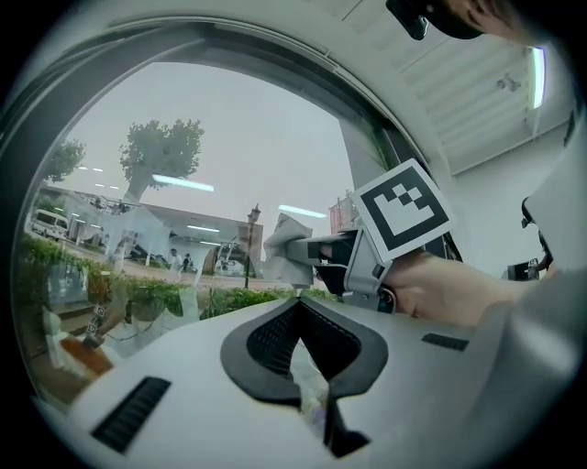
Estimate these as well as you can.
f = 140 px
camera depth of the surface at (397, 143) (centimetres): 86.9
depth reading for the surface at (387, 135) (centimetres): 94.3
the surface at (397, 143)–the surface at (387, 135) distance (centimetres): 15.2
